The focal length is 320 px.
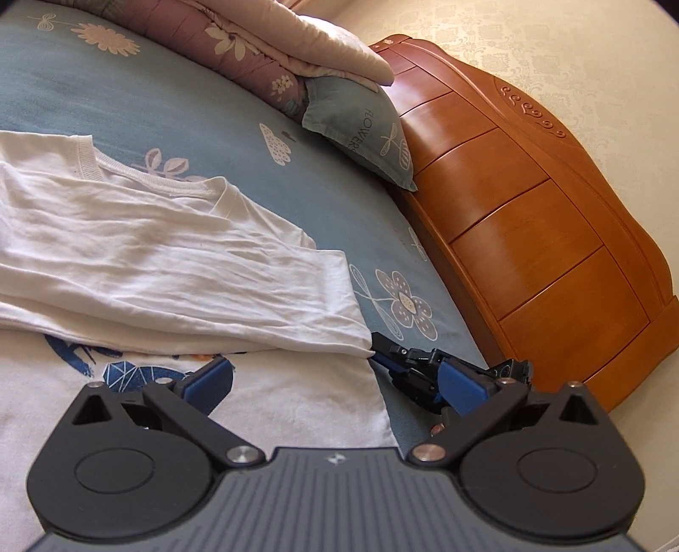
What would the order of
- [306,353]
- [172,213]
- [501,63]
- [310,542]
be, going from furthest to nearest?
[501,63]
[306,353]
[172,213]
[310,542]

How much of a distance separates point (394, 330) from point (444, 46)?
4.967 ft

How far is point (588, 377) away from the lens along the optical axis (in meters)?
0.588

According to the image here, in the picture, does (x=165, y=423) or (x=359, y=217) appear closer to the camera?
(x=165, y=423)

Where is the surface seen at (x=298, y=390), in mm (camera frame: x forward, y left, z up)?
(240, 30, -82)

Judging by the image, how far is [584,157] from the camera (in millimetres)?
728

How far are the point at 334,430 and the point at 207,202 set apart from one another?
240 mm

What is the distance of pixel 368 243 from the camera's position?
0.581 m

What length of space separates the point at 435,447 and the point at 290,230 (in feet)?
1.079

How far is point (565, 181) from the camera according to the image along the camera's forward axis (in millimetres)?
738

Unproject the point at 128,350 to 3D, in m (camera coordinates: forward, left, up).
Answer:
(0.156, 0.124, -0.038)

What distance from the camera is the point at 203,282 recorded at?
0.733ft

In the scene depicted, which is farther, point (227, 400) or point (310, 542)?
point (227, 400)

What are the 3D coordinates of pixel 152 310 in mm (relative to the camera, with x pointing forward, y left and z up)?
(173, 114, -15)

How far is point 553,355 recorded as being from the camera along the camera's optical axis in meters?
0.650

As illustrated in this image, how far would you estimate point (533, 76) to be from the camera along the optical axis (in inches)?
35.24

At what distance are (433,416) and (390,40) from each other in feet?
5.555

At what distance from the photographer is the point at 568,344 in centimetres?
63.5

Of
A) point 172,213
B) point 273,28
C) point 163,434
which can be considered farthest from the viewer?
point 273,28

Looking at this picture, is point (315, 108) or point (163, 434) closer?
point (163, 434)

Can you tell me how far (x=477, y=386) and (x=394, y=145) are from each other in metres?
0.860

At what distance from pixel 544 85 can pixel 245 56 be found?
1.122 m

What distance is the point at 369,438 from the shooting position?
26.4 cm
